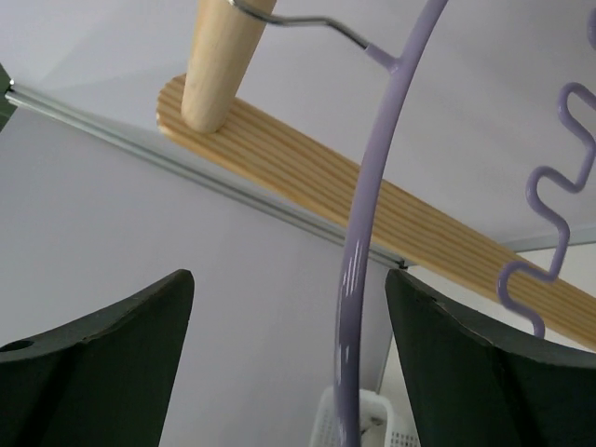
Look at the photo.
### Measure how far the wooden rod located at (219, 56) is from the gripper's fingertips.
9.8 centimetres

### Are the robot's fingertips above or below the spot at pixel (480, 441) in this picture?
above

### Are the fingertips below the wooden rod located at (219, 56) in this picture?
yes

